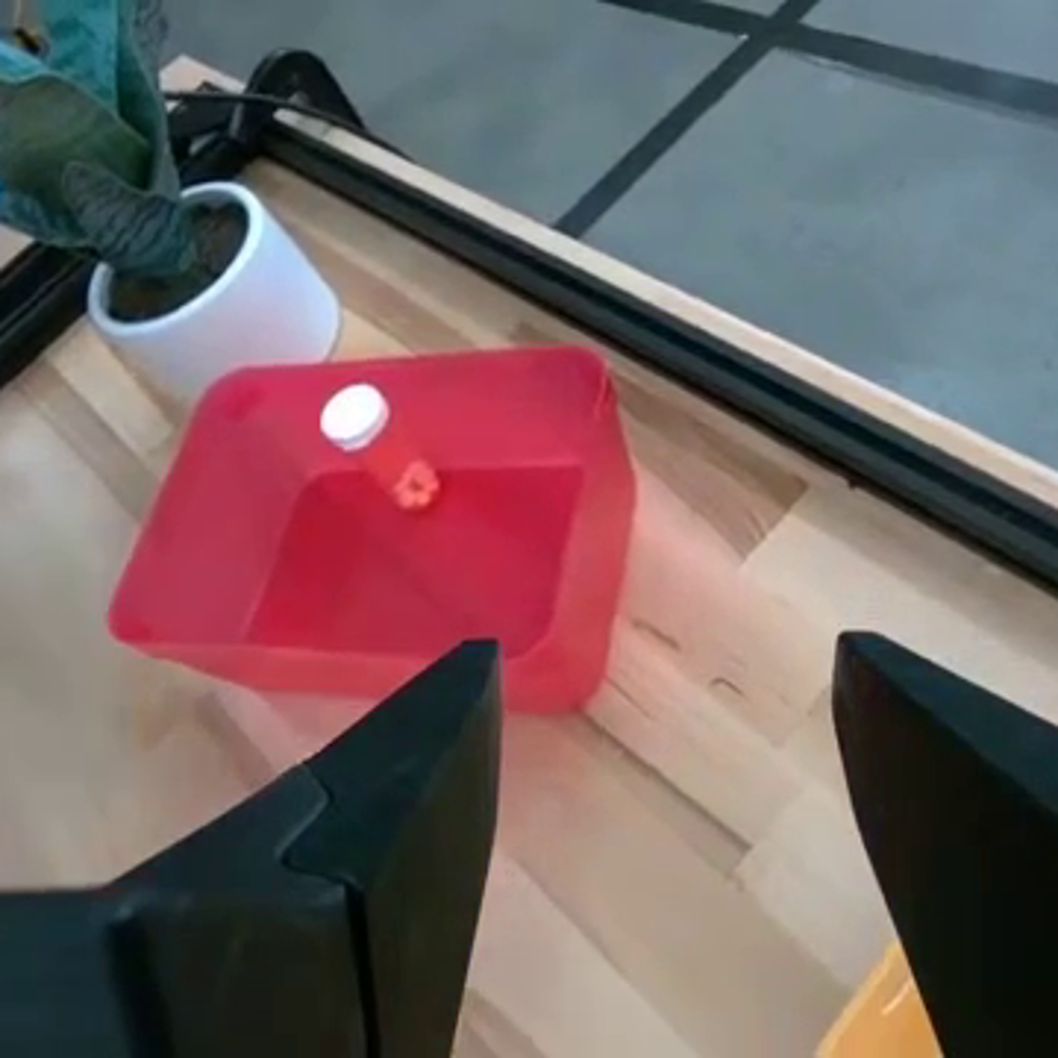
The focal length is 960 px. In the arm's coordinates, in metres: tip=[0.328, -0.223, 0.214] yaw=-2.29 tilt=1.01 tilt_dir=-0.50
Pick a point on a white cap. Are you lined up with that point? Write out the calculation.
White cap: at (357, 407)
Going straight down, the gripper lands at: (885, 997)
Error right in the picture ≈ -0.159 m
Error up in the picture ≈ 0.208 m
Picture right, in the arm's axes = (cos(yaw), sin(yaw)) = (cos(-2.29), sin(-2.29)) = (-0.659, -0.752)
Picture up, in the arm's axes = (-sin(yaw), cos(yaw)) = (0.752, -0.659)
Move = error right * picture right + error up * picture up = -0.159 * (-0.659, -0.752) + 0.208 * (0.752, -0.659) = (0.261, -0.018) m
New position = tip + move = (0.328, -0.223) + (0.261, -0.018) = (0.589, -0.241) m
Distance to move = sqrt(0.261^2 + (-0.018)^2) = 0.262 m
Lined up (within 0.02 m)? 0.262 >= 0.02, so no
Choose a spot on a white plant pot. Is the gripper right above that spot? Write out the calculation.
White plant pot: at (260, 318)
Going straight down, the gripper lands at: (885, 997)
Error right in the picture ≈ -0.231 m
Error up in the picture ≈ 0.293 m
Picture right, in the arm's axes = (cos(yaw), sin(yaw)) = (cos(-2.29), sin(-2.29)) = (-0.659, -0.752)
Picture up, in the arm's axes = (-sin(yaw), cos(yaw)) = (0.752, -0.659)
Move = error right * picture right + error up * picture up = -0.231 * (-0.659, -0.752) + 0.293 * (0.752, -0.659) = (0.373, -0.019) m
New position = tip + move = (0.328, -0.223) + (0.373, -0.019) = (0.701, -0.242) m
Distance to move = sqrt(0.373^2 + (-0.019)^2) = 0.373 m
Lined up (within 0.02 m)? 0.373 >= 0.02, so no
